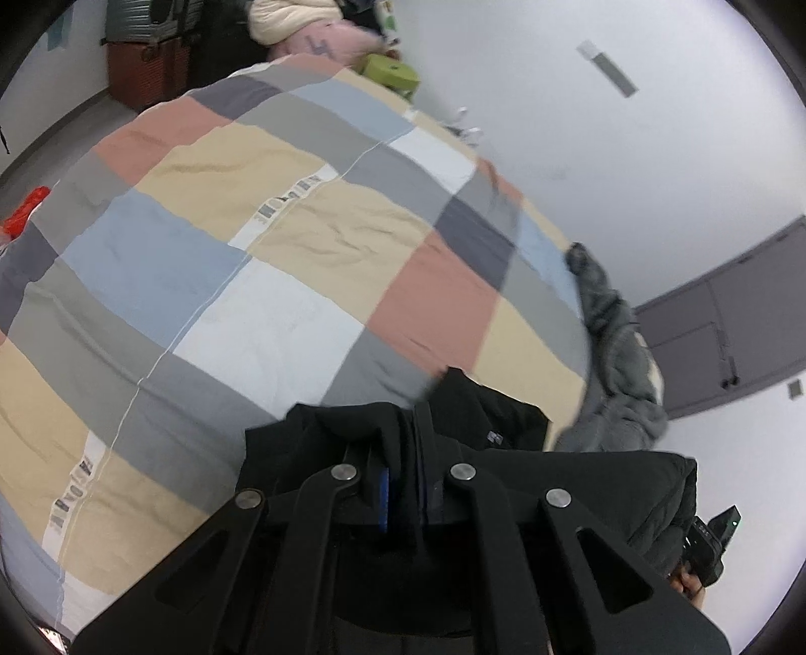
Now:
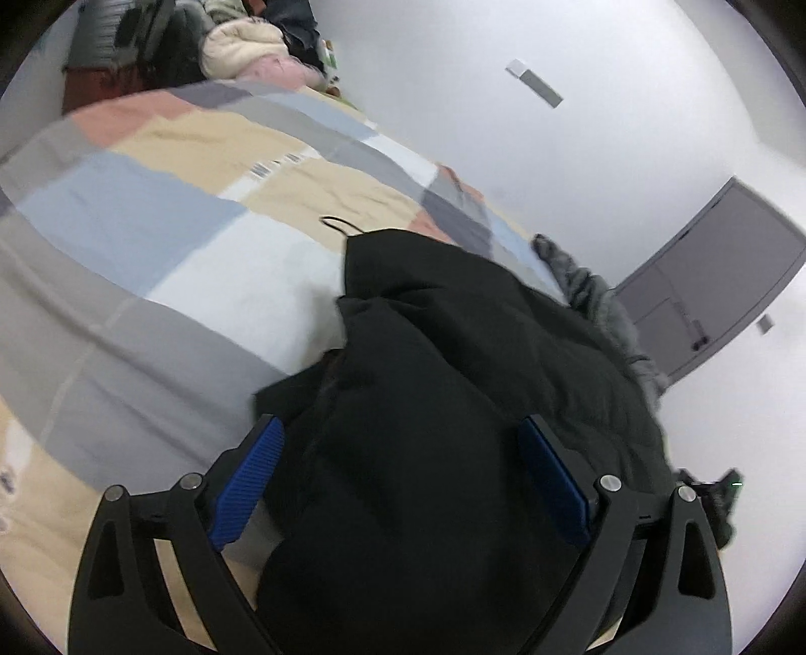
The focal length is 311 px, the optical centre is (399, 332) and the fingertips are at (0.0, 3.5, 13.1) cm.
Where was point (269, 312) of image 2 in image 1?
[262, 361]
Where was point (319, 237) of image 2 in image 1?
[313, 282]
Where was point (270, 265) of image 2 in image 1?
[266, 316]
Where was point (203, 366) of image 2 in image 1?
[212, 406]
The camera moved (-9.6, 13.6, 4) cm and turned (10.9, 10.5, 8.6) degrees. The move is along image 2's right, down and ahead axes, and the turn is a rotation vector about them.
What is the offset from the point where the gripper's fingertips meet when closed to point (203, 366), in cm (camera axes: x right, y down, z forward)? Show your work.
In image 1: (212, 406)
Lens distortion: too large to triangulate
Estimated depth ≈ 17.6 cm
Right of the camera ≈ -13.0 cm
Down from the camera ≈ 2.3 cm
From the fingertips = (right, down, depth) - fingertips = (-13.0, 2.3, 17.6) - (0.0, 3.5, 13.1) = (-13.0, -1.2, 4.5) cm
Between the fingers? no
